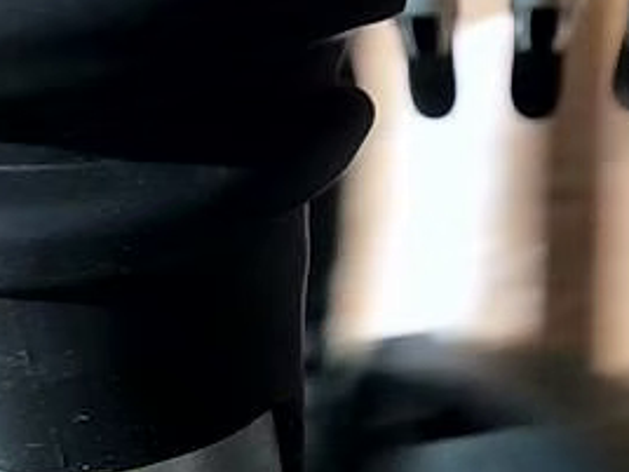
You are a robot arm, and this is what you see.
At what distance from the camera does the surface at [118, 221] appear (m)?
0.062
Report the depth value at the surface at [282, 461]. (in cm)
9.2
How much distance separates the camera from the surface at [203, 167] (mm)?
63
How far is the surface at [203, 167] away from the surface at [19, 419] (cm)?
3.2
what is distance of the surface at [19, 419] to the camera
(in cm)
7.5
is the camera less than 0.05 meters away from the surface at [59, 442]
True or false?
False
